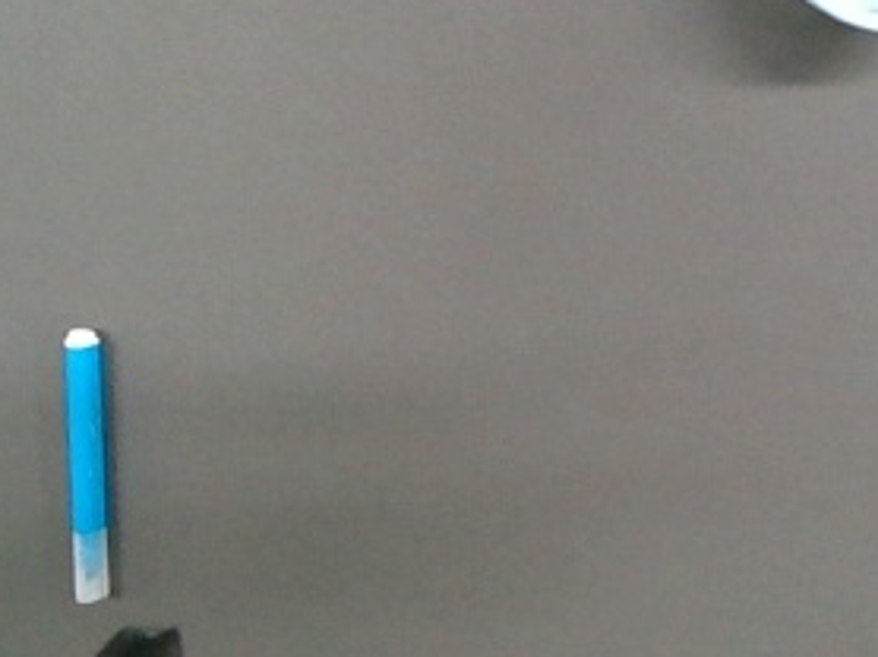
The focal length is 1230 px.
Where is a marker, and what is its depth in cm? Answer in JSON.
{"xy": [80, 345], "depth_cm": 56.1}
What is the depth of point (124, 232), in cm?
56.1
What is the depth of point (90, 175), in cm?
55.6
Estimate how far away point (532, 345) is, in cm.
56.2
